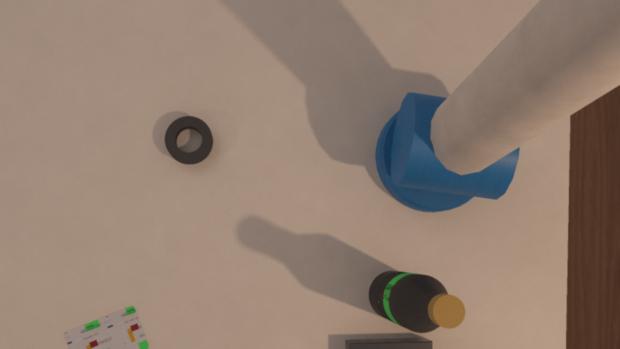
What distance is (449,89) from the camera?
86.9 centimetres

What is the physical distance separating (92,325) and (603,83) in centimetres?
61.7

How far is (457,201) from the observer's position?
817 millimetres

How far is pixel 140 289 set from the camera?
0.802 m

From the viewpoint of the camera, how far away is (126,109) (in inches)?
32.46

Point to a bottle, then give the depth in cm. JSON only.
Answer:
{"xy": [415, 301], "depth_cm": 65.8}

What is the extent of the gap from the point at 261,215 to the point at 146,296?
0.168 m

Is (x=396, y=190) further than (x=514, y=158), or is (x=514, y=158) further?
(x=396, y=190)

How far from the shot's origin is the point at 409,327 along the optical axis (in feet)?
2.246

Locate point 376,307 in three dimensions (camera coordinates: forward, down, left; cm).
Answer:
(78.9, 15.7, -7.9)

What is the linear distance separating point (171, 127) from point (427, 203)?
12.76 inches

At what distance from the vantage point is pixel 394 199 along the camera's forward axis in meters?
0.845

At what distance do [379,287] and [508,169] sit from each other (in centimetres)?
19.9

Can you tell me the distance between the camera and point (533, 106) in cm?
51.1

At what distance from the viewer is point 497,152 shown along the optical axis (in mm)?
627

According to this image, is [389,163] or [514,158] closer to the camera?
[514,158]

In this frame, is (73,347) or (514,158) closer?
(514,158)

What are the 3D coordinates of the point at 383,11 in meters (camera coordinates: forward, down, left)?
(0.872, -0.213, -0.096)
